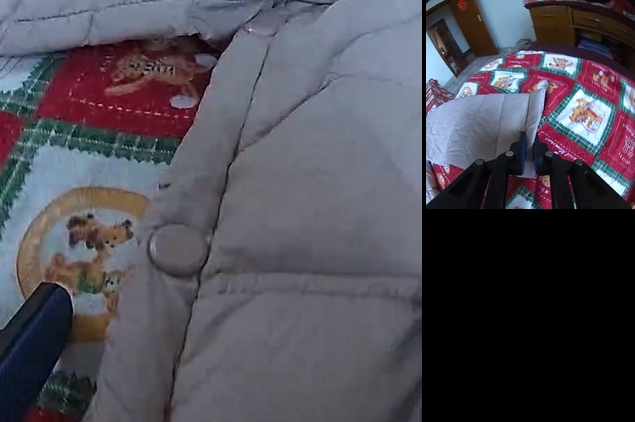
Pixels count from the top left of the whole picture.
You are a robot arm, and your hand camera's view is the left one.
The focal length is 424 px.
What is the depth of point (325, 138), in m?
0.144
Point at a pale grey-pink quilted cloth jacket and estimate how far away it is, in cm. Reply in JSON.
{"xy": [384, 171], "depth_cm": 13.9}
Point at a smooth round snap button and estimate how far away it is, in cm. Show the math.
Position in the image: (177, 249)
Opposite edges: (149, 237), (203, 262)
Apparent span = sqrt((203 - 149)**2 + (262 - 237)**2) = 60 px
Physical span ~ 1.6 cm
Distance = focal length * physical span / apparent span = 424 * 1.6 / 60 = 11.3 cm
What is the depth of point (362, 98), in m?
0.162
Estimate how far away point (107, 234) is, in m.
0.125
